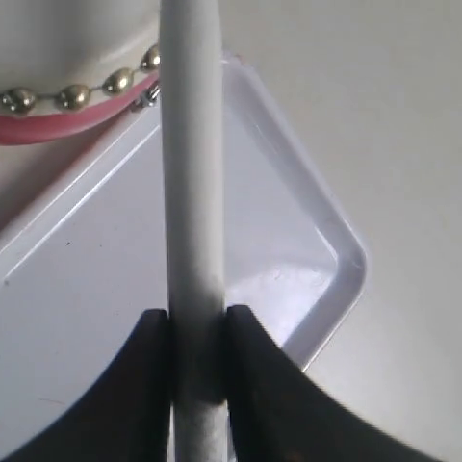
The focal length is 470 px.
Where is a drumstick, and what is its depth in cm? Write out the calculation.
Pixel: (192, 81)
Endpoints: (167, 231), (222, 230)
Size in pixels = sqrt((222 - 167)**2 + (231 - 230)**2) = 55 px
Real size ~ 1.2 cm
Depth = focal length * real size / size in pixels = 470 * 1.2 / 55 = 10.3 cm
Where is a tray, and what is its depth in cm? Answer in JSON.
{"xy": [25, 329], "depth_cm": 22.7}
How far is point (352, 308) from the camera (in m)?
0.317
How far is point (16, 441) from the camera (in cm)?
23.1
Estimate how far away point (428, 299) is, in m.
0.368
